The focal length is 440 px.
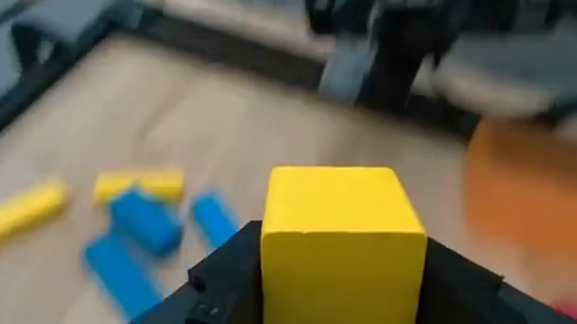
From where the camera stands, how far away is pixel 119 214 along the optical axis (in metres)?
0.369

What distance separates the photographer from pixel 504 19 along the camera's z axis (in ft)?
0.937

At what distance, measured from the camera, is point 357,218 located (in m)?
0.073

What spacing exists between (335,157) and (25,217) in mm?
309

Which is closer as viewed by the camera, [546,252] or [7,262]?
[7,262]

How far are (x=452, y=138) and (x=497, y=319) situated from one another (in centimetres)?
53.8

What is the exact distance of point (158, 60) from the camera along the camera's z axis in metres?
0.565

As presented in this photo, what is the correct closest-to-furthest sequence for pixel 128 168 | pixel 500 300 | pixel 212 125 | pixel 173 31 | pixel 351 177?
1. pixel 500 300
2. pixel 351 177
3. pixel 128 168
4. pixel 212 125
5. pixel 173 31

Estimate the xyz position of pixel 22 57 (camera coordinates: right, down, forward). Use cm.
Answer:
(-31.9, -12.5, 53.3)

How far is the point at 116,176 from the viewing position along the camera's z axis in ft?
1.406

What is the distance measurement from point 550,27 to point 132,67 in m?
0.448

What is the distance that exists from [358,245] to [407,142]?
494 millimetres

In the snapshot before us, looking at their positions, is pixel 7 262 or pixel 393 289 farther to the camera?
pixel 7 262

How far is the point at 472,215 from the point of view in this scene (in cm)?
46.2

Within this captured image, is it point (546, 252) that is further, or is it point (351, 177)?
point (546, 252)

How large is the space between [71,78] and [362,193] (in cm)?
51.4

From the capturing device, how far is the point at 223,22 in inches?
25.02

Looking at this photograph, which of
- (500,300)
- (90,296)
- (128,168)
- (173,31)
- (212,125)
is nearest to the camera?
(500,300)

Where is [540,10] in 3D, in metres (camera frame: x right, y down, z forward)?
(0.166, -0.100, 0.287)

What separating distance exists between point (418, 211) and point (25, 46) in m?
0.490

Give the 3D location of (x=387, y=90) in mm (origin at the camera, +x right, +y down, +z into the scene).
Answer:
(123, -89, 548)

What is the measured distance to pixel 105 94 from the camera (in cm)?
50.5

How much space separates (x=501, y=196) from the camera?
0.441 m
